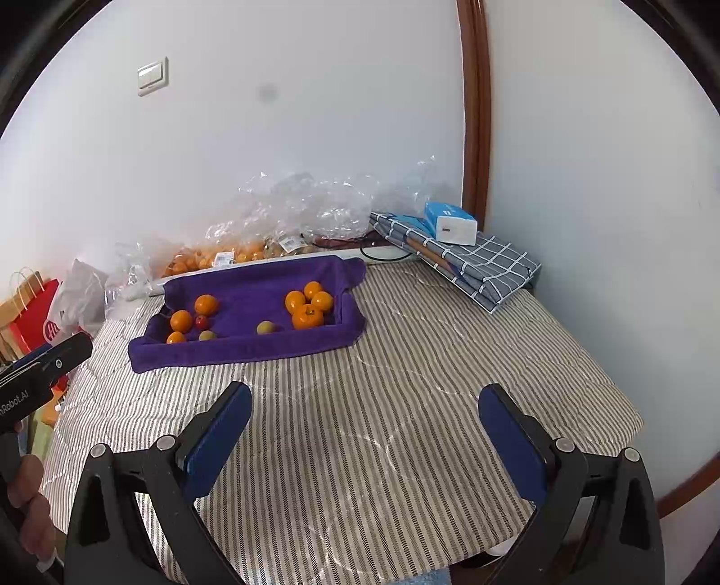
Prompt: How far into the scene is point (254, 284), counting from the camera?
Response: The camera is 49.5 cm from point (254, 284).

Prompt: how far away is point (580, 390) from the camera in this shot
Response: Looks like 27.9 cm.

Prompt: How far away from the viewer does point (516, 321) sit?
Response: That's 40.0 cm.

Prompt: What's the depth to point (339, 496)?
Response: 21.1 cm from the camera.

